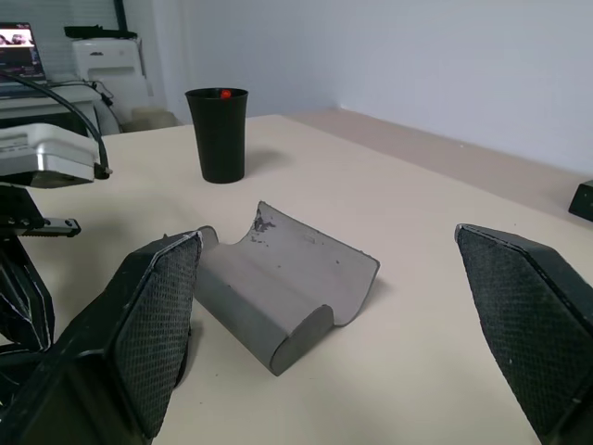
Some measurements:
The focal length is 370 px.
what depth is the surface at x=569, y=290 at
About 2.5 in.
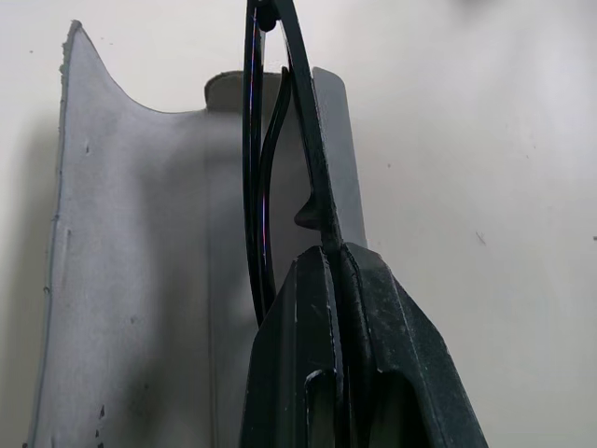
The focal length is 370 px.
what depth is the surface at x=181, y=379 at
About 4.8 in.
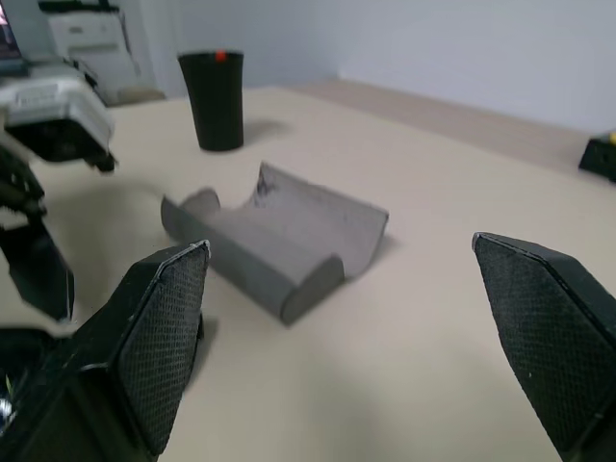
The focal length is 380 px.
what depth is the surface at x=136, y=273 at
About 2.8 in.
